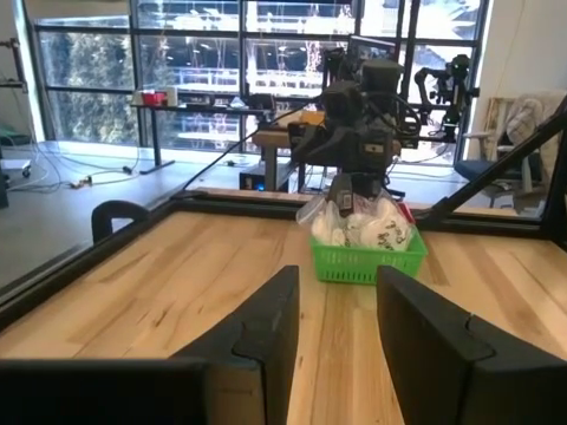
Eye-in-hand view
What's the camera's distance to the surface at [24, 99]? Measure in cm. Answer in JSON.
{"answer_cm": 464.5}
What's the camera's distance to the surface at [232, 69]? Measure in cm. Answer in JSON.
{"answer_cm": 440.7}
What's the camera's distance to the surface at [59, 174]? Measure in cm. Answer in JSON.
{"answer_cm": 414.5}
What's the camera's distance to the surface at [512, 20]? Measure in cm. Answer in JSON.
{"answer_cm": 349.2}
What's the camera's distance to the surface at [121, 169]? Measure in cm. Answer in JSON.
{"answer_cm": 447.3}
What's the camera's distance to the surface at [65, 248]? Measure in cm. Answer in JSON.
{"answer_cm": 262.9}
